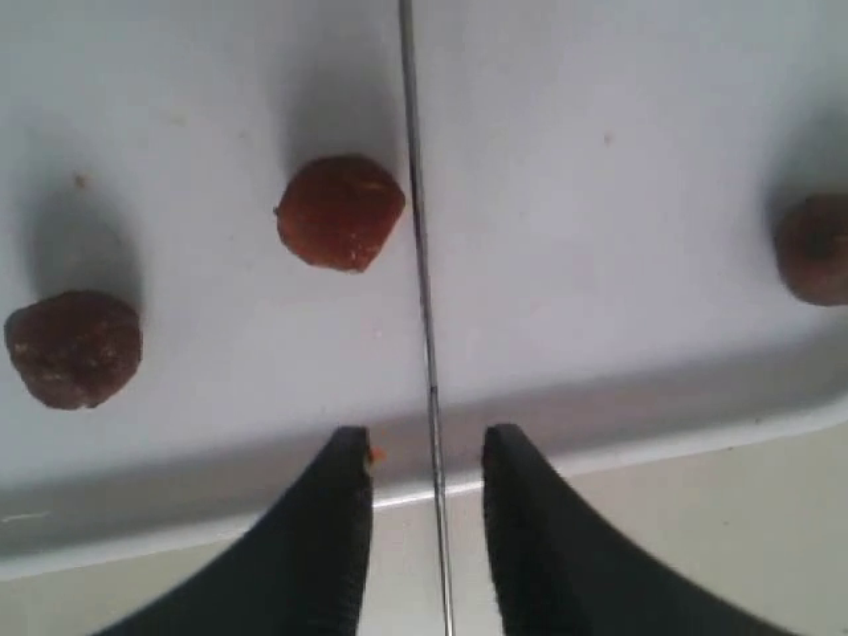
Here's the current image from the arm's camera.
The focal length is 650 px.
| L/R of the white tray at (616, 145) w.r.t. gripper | right |
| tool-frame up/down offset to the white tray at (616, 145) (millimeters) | 53 up |
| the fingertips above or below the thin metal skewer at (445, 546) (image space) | above |
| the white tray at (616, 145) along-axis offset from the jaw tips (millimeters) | 49 |
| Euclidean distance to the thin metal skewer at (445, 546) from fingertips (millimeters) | 60 |
